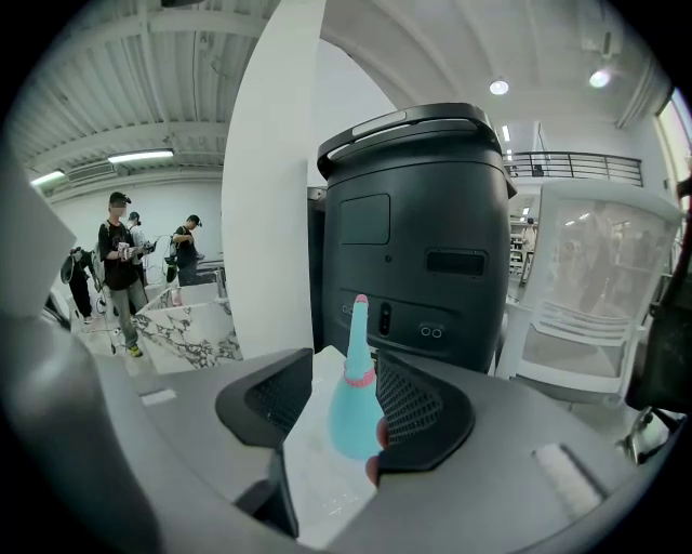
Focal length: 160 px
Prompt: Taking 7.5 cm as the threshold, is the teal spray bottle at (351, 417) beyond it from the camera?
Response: Yes.

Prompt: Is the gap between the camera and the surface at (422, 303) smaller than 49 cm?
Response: Yes.

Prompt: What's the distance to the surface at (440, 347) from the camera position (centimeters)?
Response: ~32.6 cm.

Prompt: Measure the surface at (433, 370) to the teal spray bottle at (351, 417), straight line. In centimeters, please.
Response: ~12.3 cm.

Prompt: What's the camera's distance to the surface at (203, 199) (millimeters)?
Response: ~2746 mm.

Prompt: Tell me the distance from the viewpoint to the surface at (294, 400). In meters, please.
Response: ~0.071 m.

